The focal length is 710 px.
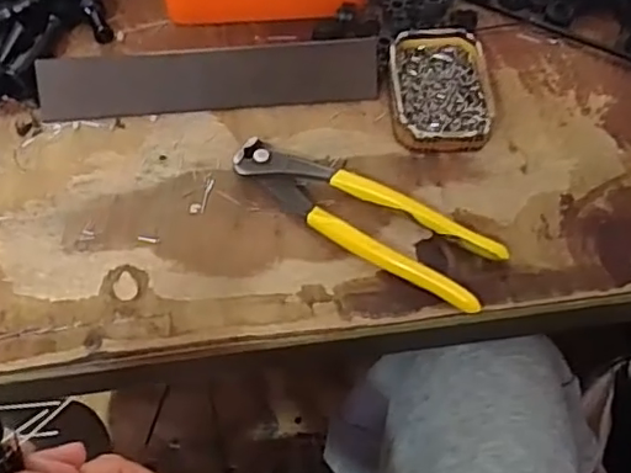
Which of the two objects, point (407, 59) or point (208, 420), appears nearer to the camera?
point (407, 59)

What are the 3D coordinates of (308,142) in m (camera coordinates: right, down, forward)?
(-0.004, -0.060, 0.450)

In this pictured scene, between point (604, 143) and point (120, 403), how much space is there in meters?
0.828

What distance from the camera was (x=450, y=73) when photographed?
0.468 m

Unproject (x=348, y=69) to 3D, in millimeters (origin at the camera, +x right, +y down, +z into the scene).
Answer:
(21, -108, 457)

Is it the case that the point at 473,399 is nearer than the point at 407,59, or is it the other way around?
the point at 473,399

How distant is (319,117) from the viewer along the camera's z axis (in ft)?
1.504

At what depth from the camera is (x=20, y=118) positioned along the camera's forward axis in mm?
448

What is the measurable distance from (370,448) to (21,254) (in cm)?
27.6

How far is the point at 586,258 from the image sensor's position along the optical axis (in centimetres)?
41.0

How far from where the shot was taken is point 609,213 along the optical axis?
0.424m

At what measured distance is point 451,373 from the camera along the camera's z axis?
42.9cm

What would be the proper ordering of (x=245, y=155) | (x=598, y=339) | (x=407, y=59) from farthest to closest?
(x=598, y=339) → (x=407, y=59) → (x=245, y=155)

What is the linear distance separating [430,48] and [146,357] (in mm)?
272

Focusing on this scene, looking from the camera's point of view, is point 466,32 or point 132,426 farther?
point 132,426

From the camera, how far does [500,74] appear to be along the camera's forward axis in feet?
1.571

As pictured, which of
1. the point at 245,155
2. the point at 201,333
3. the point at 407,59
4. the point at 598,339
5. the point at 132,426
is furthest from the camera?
the point at 132,426

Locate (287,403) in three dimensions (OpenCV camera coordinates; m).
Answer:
(-0.042, 0.254, 1.074)

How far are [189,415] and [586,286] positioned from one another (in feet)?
2.598

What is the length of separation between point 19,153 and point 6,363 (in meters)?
0.140

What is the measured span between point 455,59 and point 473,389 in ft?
0.701

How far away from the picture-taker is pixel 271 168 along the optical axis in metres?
0.424

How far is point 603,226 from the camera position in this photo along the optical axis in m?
0.421
